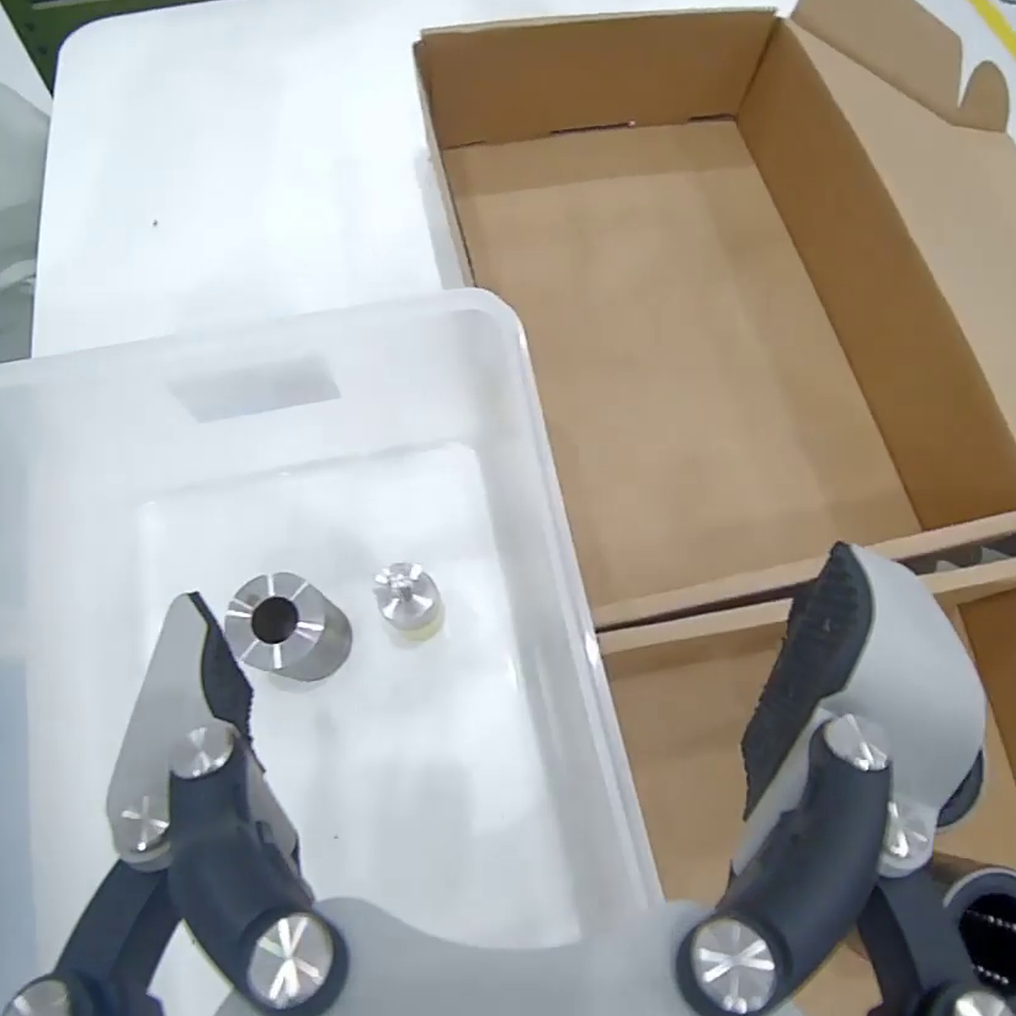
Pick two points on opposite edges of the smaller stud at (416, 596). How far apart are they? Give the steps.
Physical size: about 2.3 cm
Opposite edges: (382, 614), (436, 587)
Size in pixels = sqrt((436 - 382)^2 + (614 - 587)^2) = 60 px
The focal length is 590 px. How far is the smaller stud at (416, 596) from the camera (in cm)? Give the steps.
Depth = focal length * physical size / size in pixels = 590 * 2.3 / 60 = 22.6 cm
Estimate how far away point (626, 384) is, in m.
0.318
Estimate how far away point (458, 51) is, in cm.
30.2
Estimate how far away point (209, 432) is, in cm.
25.3
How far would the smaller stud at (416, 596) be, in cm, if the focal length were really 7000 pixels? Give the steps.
Depth = focal length * physical size / size in pixels = 7000 * 2.3 / 60 = 268.3 cm
